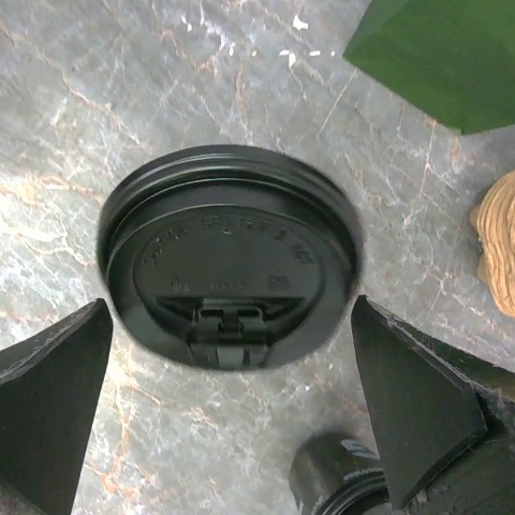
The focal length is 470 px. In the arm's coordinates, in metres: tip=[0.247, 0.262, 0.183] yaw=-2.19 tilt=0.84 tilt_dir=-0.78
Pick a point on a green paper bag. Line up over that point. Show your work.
Green paper bag: at (495, 63)
Going straight down, the gripper lands at: (188, 267)
Error right in the picture ≈ 0.156 m
Error up in the picture ≈ 0.116 m
Picture right, in the arm's axes = (cos(yaw), sin(yaw)) = (cos(-2.19), sin(-2.19)) = (-0.580, -0.814)
Picture up, in the arm's axes = (-sin(yaw), cos(yaw)) = (0.814, -0.580)
Move = error right · picture right + error up · picture up = 0.156 · (-0.580, -0.814) + 0.116 · (0.814, -0.580) = (0.004, -0.194) m
Goal = tip + move = (0.247, 0.262) + (0.004, -0.194) = (0.251, 0.068) m
Length of the move = √(0.004² + (-0.194)²) = 0.194 m
Lined up before moving (within 0.02 m)? 0.194 ≥ 0.02, so no
